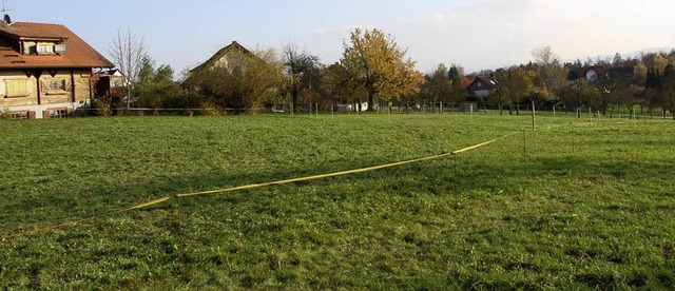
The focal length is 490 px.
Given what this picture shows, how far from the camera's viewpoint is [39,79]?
39406 mm

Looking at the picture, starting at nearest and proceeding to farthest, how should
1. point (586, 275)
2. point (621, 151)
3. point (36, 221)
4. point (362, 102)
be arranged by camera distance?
point (586, 275)
point (36, 221)
point (621, 151)
point (362, 102)

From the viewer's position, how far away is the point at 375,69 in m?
52.7

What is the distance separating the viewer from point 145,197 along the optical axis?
11.0 meters

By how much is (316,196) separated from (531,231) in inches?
174

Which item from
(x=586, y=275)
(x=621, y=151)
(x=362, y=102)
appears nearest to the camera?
(x=586, y=275)

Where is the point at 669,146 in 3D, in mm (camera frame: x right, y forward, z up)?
(12100, 17953, -19)

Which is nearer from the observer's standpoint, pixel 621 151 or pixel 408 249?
pixel 408 249

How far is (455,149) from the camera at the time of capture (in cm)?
1845

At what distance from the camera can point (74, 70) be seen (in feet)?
138

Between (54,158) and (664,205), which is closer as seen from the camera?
(664,205)

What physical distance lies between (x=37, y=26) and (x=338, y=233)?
45.1 meters

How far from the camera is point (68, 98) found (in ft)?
136

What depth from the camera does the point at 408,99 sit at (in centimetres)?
7312

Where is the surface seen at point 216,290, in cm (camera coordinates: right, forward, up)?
(-143, 584, -172)

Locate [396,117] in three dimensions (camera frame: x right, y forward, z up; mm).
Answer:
(4928, 41438, 2353)

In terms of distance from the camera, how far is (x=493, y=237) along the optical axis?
7531 millimetres

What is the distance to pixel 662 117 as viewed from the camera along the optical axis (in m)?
52.2

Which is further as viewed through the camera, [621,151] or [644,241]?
[621,151]

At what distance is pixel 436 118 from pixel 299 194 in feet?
96.1

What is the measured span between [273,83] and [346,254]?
4096 cm

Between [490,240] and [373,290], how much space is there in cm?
251

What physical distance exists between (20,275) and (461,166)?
10674 mm
